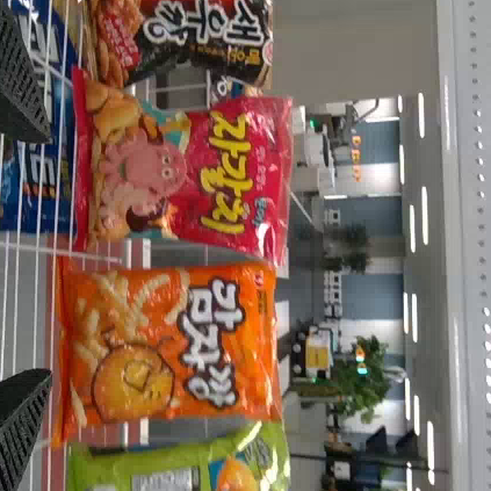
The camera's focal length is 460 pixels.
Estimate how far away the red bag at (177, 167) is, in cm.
45.1
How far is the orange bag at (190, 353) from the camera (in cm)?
44.1
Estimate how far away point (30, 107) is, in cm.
14.4
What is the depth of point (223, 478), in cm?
44.3
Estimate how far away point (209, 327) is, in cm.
43.2
